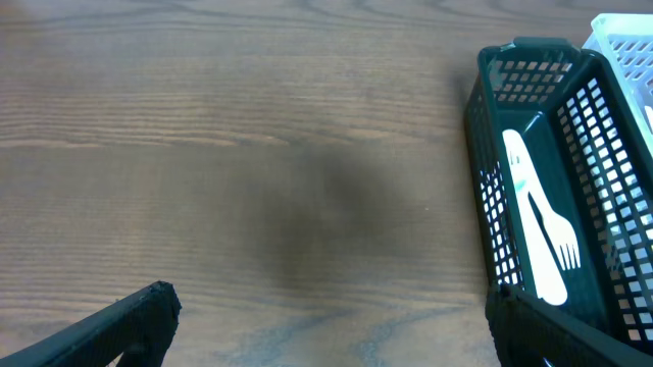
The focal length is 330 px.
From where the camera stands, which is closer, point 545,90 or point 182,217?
point 182,217

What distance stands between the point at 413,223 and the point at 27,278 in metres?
0.38

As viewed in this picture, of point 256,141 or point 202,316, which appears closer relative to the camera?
point 202,316

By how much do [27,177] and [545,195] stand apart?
1.863 feet

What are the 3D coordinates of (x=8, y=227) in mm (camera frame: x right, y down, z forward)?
(-332, 45, 340)

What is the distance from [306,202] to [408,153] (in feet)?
0.43

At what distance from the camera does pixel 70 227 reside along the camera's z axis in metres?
0.34

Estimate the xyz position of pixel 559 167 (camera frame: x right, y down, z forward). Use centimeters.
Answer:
(25.6, -1.8, 36.5)

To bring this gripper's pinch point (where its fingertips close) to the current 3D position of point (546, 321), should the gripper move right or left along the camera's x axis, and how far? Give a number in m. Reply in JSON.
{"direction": "right", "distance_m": 0.047}

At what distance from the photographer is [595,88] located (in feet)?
1.07

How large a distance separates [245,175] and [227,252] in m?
0.09

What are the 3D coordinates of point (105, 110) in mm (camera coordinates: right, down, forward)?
(-278, -92, 407)

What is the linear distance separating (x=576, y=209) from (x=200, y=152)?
413mm

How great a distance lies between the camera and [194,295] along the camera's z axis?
31.1cm

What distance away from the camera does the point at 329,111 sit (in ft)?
1.33

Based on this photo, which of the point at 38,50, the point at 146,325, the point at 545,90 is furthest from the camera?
the point at 38,50

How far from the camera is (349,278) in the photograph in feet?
1.04

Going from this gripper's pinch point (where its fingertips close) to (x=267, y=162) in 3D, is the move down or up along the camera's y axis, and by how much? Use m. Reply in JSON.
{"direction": "up", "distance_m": 0.058}

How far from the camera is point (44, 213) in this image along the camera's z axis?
0.35 metres

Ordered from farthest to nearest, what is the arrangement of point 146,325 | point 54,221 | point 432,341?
point 54,221 → point 432,341 → point 146,325

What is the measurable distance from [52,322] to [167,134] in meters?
0.22

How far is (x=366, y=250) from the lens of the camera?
33.0cm

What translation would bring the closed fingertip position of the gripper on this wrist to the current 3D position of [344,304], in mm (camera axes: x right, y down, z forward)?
(15, 78, 212)

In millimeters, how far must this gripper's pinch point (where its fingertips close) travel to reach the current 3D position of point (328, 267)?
232

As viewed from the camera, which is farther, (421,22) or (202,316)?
(421,22)

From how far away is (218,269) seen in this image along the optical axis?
0.32 m

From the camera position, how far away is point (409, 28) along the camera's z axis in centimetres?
46.9
